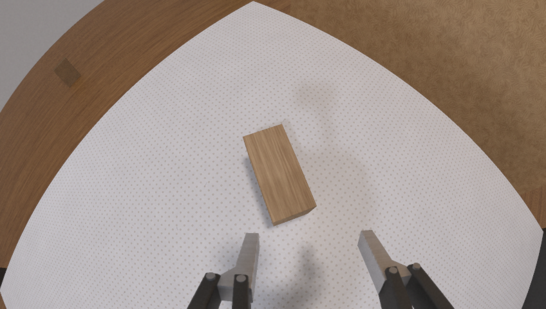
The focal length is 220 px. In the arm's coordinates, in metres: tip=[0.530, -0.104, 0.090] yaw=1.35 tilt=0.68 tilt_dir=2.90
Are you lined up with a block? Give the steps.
Block: pixel (279, 174)
Where the gripper would land if it went straight down: (292, 240)
Error right in the picture ≈ -0.020 m
Error up in the picture ≈ 0.071 m
Picture right, in the arm's axes = (cos(yaw), sin(yaw)) = (cos(1.35), sin(1.35)) = (0.219, 0.976)
Picture up, in the arm's axes = (-sin(yaw), cos(yaw)) = (-0.976, 0.219)
Move = error right · picture right + error up · picture up = -0.020 · (0.219, 0.976) + 0.071 · (-0.976, 0.219) = (-0.074, -0.004) m
New position = tip + move = (0.530, -0.104) + (-0.074, -0.004) = (0.456, -0.108) m
Length of the move = √((-0.074)² + (-0.004)²) = 0.074 m
Lined up (within 0.02 m)? 0.074 ≥ 0.02, so no
